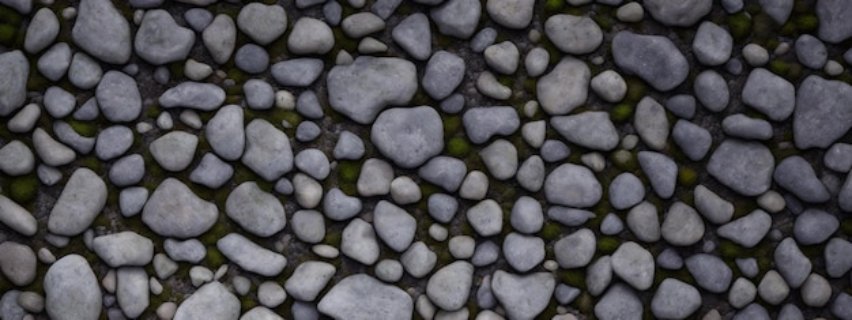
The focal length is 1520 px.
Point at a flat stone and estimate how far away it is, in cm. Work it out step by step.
Pixel: (652, 56)
Opposite edges: (613, 38), (687, 71)
Apparent span = √((687 - 613)² + (71 - 38)²) = 81 px
True span ≈ 7.5 cm
Distance = focal length · true span / apparent span = 1520 · 7.5 / 81 = 140.7 cm
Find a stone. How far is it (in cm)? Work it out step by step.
Pixel: (370, 79)
Opposite edges: (328, 97), (415, 75)
Apparent span = √((415 - 328)² + (97 - 75)²) = 90 px
True span ≈ 8.3 cm
Distance = focal length · true span / apparent span = 1520 · 8.3 / 90 = 140.2 cm
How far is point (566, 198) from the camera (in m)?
1.400
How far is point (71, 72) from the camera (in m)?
1.396
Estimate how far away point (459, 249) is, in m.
1.397
